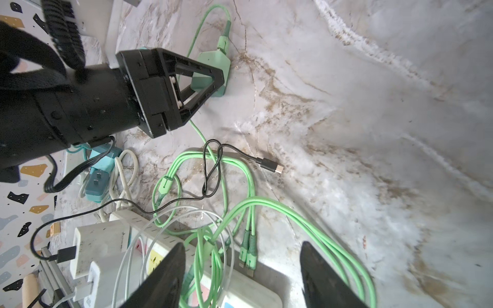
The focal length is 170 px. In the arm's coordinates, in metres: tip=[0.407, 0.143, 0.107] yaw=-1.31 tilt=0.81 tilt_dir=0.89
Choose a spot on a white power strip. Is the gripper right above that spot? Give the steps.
White power strip: pixel (248, 293)
Spot straight below the gripper: (290, 221)
Offset right in the image ≈ -0.036 m
Offset up in the image ≈ -0.061 m
Image right, in the arm's axes = (cos(yaw), sin(yaw)) = (cos(-1.31), sin(-1.31)) = (0.258, -0.966)
Image up, in the arm's axes = (-sin(yaw), cos(yaw)) = (0.966, 0.258)
Move = offset right × image right + offset up × image up = -0.036 × (0.258, -0.966) + (-0.061) × (0.966, 0.258) = (-0.068, 0.019) m
Target = tip + move = (0.407, 0.143) + (-0.068, 0.019) = (0.339, 0.162) m
Distance to move = √((-0.068)² + 0.019²) = 0.071 m
Lined up (within 0.02 m)? 0.071 ≥ 0.02, so no
